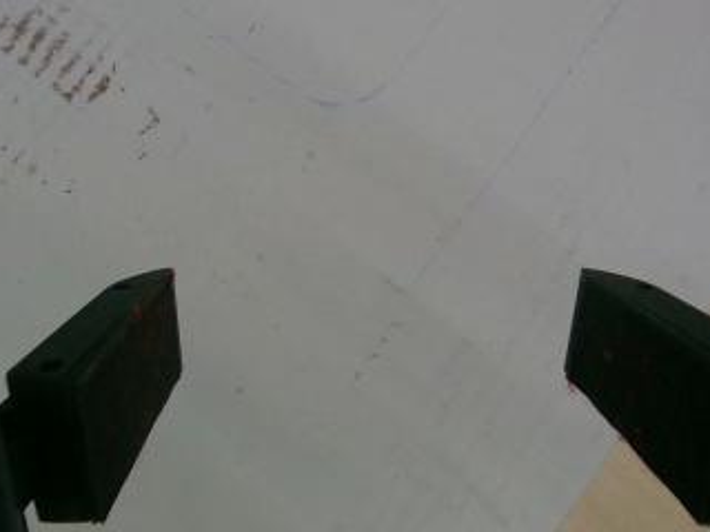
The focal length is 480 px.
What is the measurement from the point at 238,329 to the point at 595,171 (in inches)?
7.61

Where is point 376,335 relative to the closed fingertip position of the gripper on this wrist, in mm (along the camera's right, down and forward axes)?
(7, 27, 119)

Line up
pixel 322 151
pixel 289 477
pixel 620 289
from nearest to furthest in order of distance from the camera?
pixel 620 289 < pixel 289 477 < pixel 322 151

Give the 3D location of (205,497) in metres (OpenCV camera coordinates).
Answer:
(-0.069, 0.107, 0.218)

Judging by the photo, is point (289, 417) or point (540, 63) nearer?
point (289, 417)

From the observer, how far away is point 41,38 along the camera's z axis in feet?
0.80

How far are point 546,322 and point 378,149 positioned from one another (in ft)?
0.39

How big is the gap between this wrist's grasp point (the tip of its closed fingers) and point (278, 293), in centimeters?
12.6

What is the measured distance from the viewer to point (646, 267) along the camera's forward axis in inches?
9.54

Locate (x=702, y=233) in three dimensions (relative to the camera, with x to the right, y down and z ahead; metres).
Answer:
(0.170, -0.016, 0.246)

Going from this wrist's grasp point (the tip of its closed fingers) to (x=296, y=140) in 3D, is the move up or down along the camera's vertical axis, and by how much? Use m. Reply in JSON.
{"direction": "up", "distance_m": 0.070}

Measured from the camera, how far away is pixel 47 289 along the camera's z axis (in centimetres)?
22.7

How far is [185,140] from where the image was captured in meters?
0.24

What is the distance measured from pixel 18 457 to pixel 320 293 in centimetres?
17.2

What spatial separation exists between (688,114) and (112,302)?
11.25 inches

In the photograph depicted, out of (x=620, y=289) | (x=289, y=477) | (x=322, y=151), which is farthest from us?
(x=322, y=151)

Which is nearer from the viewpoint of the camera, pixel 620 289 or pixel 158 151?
pixel 620 289

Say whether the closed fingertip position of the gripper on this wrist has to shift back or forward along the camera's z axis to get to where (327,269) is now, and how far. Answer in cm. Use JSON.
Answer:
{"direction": "forward", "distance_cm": 12.2}

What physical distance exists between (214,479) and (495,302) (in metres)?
0.16

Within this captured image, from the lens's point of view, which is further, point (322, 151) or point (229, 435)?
point (322, 151)

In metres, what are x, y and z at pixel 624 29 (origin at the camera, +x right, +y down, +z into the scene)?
(0.141, -0.124, 0.259)

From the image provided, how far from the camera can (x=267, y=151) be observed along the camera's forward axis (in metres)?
0.24

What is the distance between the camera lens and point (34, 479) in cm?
6.6

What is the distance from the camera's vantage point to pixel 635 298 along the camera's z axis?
0.276 feet

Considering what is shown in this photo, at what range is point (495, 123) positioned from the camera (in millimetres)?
249

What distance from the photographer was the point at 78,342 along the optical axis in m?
0.07

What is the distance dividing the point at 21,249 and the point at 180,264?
81mm
